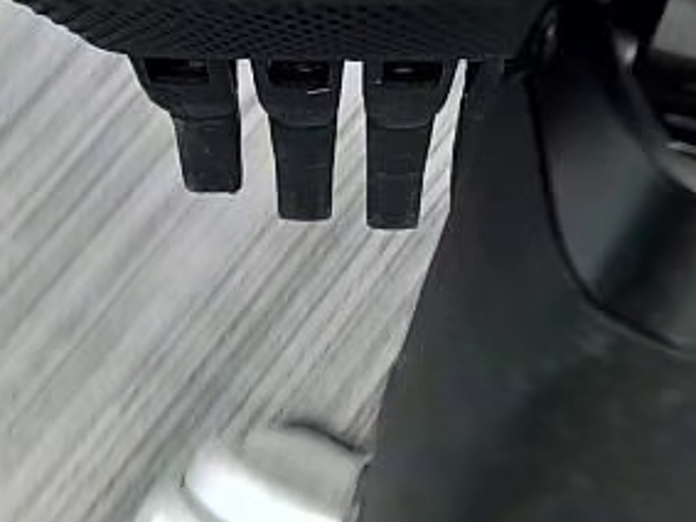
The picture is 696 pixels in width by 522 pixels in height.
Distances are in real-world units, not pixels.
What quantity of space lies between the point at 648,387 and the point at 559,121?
21 millimetres

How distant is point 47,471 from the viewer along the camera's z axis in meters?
0.468

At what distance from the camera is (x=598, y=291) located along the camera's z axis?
0.179 ft

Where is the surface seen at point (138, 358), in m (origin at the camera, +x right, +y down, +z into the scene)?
(-0.130, 0.060, 0.473)

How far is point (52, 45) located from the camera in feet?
1.561

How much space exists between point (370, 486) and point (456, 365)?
23 mm

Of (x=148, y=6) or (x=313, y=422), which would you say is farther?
(x=313, y=422)

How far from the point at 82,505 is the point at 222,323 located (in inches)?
5.27

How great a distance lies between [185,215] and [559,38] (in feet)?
1.438

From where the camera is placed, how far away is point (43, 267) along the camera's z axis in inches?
18.60

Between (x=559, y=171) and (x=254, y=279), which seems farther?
(x=254, y=279)

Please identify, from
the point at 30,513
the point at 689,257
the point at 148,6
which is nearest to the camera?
the point at 689,257

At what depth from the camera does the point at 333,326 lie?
48.2cm

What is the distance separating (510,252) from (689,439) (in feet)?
0.063

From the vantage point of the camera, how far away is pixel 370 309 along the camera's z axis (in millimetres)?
484

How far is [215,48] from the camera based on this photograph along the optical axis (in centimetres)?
8.9

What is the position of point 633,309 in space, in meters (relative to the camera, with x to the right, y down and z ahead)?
(0.020, 0.003, 0.053)

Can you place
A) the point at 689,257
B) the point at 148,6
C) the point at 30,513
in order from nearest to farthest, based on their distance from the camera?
the point at 689,257 → the point at 148,6 → the point at 30,513

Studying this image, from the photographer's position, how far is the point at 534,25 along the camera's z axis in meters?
0.067

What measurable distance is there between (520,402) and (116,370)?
0.443m

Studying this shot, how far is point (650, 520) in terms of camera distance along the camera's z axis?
0.208 ft

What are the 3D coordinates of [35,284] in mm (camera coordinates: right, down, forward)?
(-195, 14, 472)
